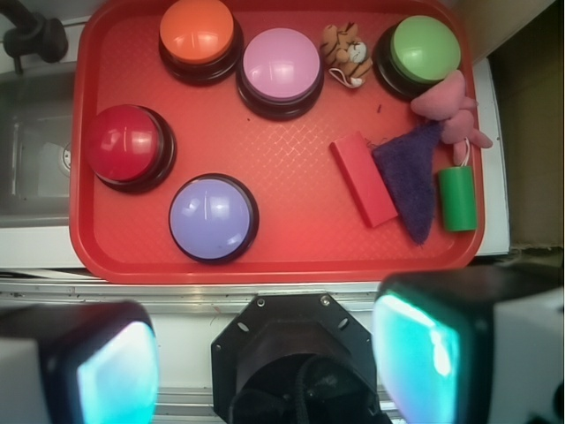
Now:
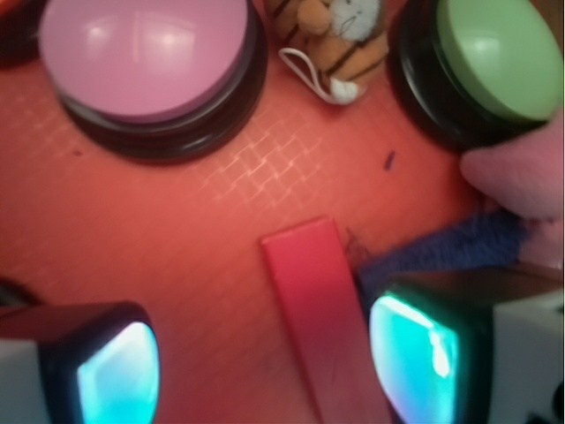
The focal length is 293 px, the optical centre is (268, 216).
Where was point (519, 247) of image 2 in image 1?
[439, 134]
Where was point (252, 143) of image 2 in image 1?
[321, 108]
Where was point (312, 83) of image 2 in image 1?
[342, 81]
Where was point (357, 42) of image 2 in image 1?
[359, 63]
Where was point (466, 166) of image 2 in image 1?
[412, 106]
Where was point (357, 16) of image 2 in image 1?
[358, 53]
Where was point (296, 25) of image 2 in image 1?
[335, 59]
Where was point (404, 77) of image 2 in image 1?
[380, 73]
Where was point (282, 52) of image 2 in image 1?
[330, 70]
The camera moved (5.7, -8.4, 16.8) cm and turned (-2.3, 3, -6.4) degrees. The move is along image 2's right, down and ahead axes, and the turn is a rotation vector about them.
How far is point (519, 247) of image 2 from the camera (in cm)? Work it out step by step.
In image 1: (439, 134)
Lens distortion: too large to triangulate
Depth ≈ 11.1 cm
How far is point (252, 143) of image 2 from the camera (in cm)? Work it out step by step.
In image 1: (321, 108)
Lens distortion: small
Corrected for the turn = (321, 108) rotated by (2.3, -3, 6.4) degrees = (318, 101)
Shift in x = 318 − 252 = 66 px
Pixels from centre = 318 − 268 = 50 px
Depth = (focal length × move right − pixels from centre × move ahead) ÷ shift = (293 × 5.7 − 50 × 16.8) ÷ 66 = (1670.1 − 840) ÷ 66 = 830.1 ÷ 66 = 12.6 cm
